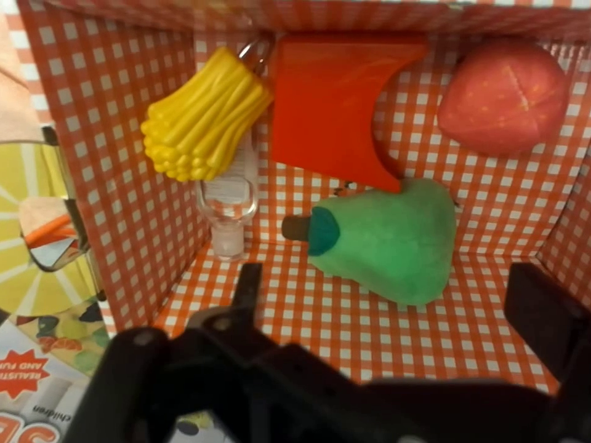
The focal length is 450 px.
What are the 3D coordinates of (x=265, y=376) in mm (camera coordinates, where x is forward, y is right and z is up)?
(89, -6, -31)

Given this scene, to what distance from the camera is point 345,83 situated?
0.205 metres

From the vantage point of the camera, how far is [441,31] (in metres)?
0.196

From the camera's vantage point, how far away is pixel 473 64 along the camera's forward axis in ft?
0.633

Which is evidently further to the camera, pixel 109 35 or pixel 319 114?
pixel 319 114

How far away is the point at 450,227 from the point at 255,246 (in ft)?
0.402

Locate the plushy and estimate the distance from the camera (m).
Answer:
[385,243], 0.225 m

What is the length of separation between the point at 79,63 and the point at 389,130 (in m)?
0.155

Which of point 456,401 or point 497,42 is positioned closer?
point 456,401

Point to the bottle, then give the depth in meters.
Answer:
[229, 199], 0.268 meters

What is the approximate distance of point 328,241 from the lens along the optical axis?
0.243 meters

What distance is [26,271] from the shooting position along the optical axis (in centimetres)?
18.2

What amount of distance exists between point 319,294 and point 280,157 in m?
0.086

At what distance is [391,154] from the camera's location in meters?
0.255

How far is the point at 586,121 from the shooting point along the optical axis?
235 millimetres

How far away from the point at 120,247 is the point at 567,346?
7.03 inches

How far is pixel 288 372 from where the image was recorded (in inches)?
3.52

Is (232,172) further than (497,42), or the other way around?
(232,172)

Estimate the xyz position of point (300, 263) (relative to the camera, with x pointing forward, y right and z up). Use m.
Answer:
(0.284, 0.003, -0.026)
